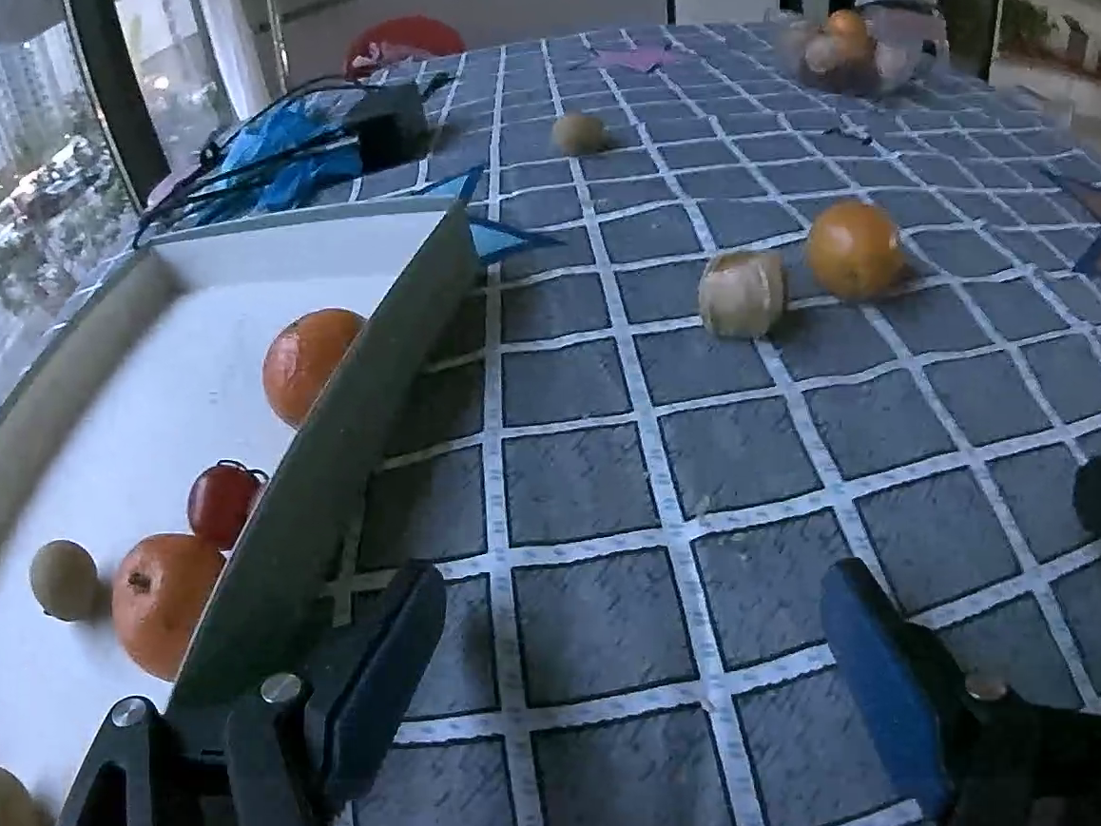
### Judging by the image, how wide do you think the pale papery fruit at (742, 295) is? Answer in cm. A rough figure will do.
Maybe 3 cm.

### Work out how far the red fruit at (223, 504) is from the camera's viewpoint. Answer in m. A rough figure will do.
Looks like 0.13 m.

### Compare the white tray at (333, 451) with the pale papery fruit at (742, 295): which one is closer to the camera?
The white tray, I think.

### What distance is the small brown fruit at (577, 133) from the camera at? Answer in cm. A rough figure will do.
About 28 cm from the camera.

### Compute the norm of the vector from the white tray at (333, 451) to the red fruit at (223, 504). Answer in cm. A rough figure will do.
They're about 4 cm apart.

